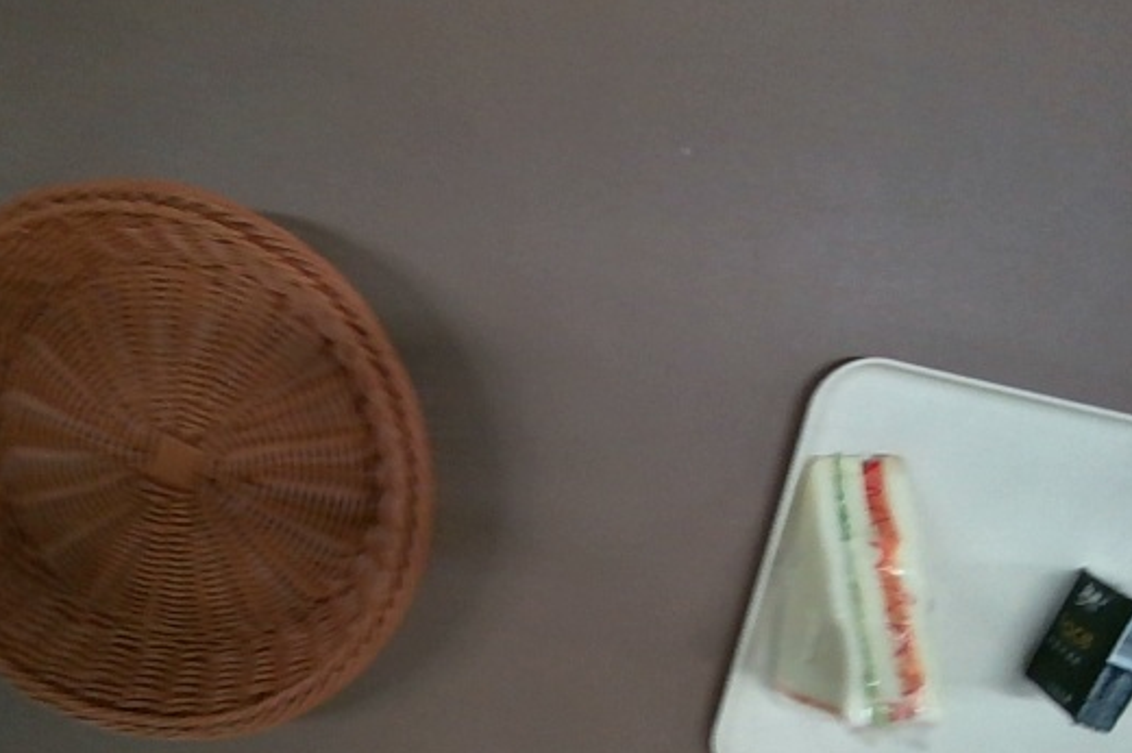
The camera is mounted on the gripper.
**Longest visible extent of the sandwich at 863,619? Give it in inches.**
5.7 inches

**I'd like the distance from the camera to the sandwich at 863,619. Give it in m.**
0.419 meters

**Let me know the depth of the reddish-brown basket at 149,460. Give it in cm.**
46.8 centimeters

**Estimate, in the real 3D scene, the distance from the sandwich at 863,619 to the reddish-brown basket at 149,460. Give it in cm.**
39.0 centimeters

